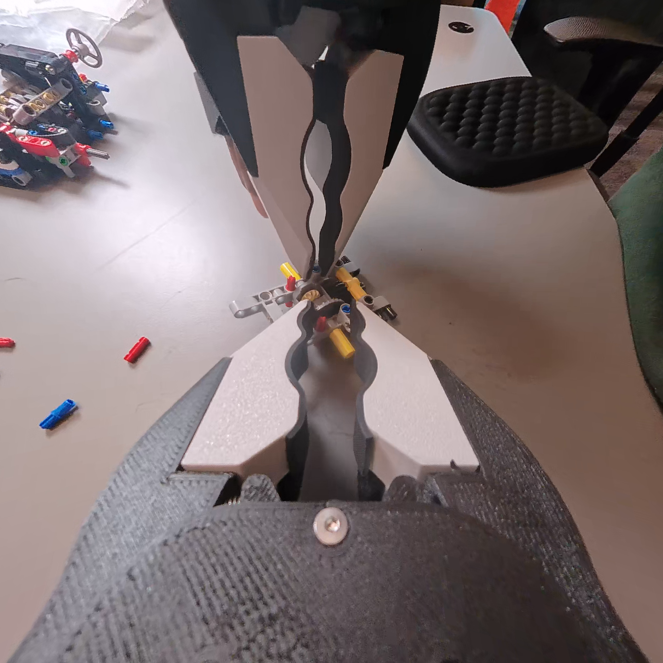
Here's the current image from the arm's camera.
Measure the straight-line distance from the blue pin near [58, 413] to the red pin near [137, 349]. about 1.8 inches
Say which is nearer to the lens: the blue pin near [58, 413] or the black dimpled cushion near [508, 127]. the blue pin
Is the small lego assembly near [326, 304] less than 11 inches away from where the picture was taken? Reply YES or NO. YES
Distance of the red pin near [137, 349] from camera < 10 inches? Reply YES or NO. YES
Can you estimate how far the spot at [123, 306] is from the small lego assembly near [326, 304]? about 5.0 inches
